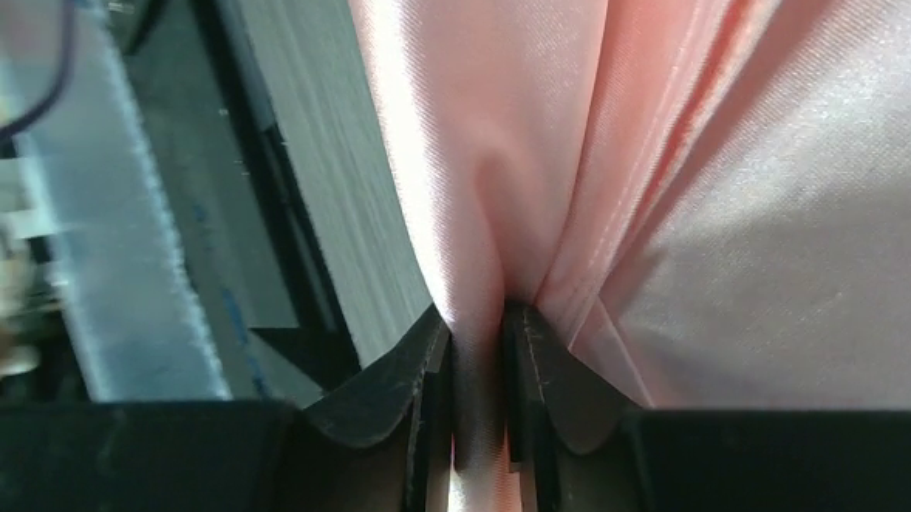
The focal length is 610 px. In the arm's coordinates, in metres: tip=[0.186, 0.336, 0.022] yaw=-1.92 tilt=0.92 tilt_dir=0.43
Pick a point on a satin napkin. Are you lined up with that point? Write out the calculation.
Satin napkin: pixel (682, 104)
Where the gripper would land, going straight down: (516, 307)
Offset right in the image ≈ 0.045 m
Offset up in the image ≈ 0.054 m
Image right, in the arm's axes = (cos(yaw), sin(yaw)) = (cos(-1.92), sin(-1.92)) = (-0.342, -0.940)
Image up, in the arm's axes = (-sin(yaw), cos(yaw)) = (0.940, -0.342)
Move = offset right · image right + offset up · image up = 0.045 · (-0.342, -0.940) + 0.054 · (0.940, -0.342) = (0.035, -0.061) m
Target = tip + move = (0.186, 0.336) + (0.035, -0.061) = (0.221, 0.275) m
Length of the move = √(0.035² + (-0.061)²) = 0.070 m
Lined up (within 0.02 m)? 0.070 ≥ 0.02, so no
